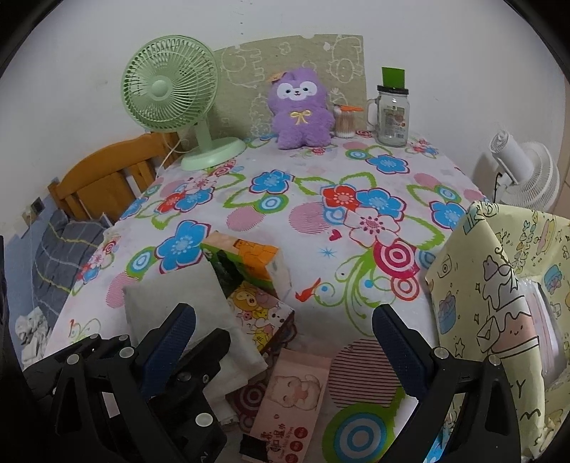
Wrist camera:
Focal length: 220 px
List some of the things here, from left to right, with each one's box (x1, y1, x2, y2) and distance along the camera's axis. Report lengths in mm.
1. green fan: [121, 35, 246, 171], 283 mm
2. yellow cartoon box: [200, 231, 291, 300], 168 mm
3. beige patterned board: [208, 34, 366, 139], 524 mm
4. yellow cartoon box: [227, 281, 294, 354], 156 mm
5. pink box: [250, 349, 332, 463], 113 mm
6. purple plush toy: [268, 67, 335, 150], 405 mm
7. cotton swab container: [333, 105, 363, 138], 442 mm
8. glass mason jar: [366, 85, 410, 147], 391 mm

